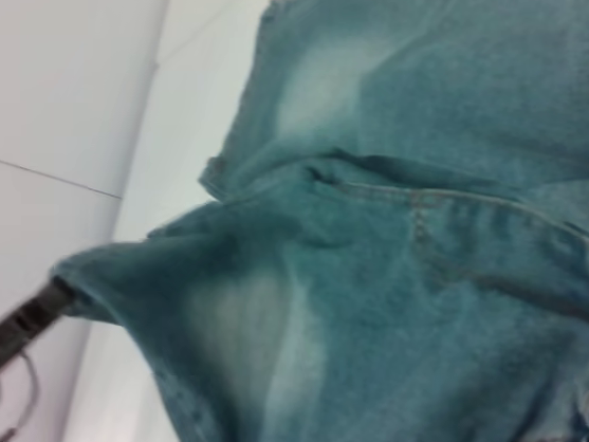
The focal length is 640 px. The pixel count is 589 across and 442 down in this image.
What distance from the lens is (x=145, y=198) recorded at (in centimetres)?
82.7

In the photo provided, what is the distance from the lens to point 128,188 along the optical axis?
92.2 centimetres

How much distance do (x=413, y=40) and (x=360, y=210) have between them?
0.338 feet

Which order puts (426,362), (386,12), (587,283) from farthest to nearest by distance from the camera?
(386,12), (426,362), (587,283)

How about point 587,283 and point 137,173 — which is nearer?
point 587,283

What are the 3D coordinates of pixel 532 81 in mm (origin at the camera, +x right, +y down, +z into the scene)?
(105, -61, 284)

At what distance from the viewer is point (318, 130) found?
0.44 m

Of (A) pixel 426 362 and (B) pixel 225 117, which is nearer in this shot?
(A) pixel 426 362

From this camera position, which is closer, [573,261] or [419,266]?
[573,261]

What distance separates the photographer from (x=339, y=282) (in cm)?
36.8

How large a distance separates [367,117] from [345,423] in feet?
0.57

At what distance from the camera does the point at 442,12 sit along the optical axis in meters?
0.36

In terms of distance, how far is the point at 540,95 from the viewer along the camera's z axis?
27.8 centimetres

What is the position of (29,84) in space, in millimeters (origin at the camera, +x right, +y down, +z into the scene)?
(-369, -191, 901)

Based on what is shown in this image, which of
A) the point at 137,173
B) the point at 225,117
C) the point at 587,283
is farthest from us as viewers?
the point at 137,173

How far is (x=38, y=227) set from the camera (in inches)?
35.60

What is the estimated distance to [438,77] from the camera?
0.33 metres

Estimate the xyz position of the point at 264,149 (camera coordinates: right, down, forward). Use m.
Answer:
(-0.023, -0.057, 0.506)

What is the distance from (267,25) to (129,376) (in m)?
0.39

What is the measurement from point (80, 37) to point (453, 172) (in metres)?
0.78

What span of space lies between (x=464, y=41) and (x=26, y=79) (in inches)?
29.09

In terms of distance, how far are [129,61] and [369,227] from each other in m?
0.73

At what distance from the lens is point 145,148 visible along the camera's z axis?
0.90 m
